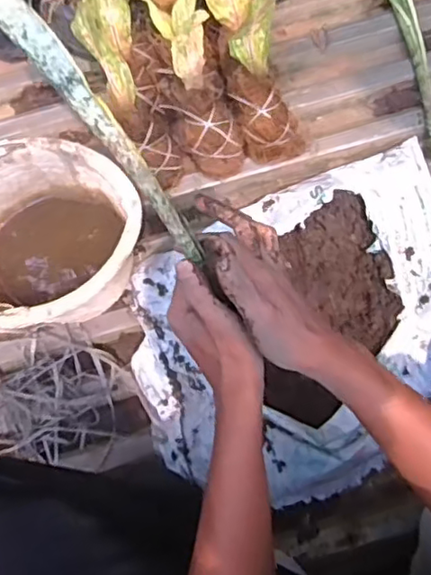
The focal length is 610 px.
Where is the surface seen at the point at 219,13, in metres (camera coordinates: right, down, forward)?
(0.006, -0.366, 0.788)

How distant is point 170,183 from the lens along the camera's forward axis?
0.847 metres

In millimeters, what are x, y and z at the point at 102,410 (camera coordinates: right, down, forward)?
(-147, 159, 842)

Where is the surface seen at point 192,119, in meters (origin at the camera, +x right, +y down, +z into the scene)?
(-0.031, -0.224, 0.798)

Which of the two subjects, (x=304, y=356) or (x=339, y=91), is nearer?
(x=304, y=356)

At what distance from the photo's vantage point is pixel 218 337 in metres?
0.499

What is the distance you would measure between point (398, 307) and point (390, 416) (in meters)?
0.297

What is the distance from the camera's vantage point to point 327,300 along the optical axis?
2.613ft

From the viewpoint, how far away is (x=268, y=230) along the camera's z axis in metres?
0.539

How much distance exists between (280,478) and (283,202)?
1.121 ft

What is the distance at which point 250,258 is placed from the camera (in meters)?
0.505

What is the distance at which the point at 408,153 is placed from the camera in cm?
80.2

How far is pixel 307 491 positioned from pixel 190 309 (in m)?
0.373

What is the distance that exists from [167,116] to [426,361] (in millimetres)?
479

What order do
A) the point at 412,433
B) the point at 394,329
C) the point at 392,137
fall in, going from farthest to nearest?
the point at 392,137, the point at 394,329, the point at 412,433

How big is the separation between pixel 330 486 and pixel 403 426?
32.4cm

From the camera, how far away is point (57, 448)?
83.3 cm

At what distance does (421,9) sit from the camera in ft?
2.961

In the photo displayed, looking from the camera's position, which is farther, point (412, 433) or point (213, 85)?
point (213, 85)

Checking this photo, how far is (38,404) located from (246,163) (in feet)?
1.414

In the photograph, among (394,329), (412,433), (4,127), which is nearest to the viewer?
(412,433)

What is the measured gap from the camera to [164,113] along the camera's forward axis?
852 mm

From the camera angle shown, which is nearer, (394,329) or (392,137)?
(394,329)
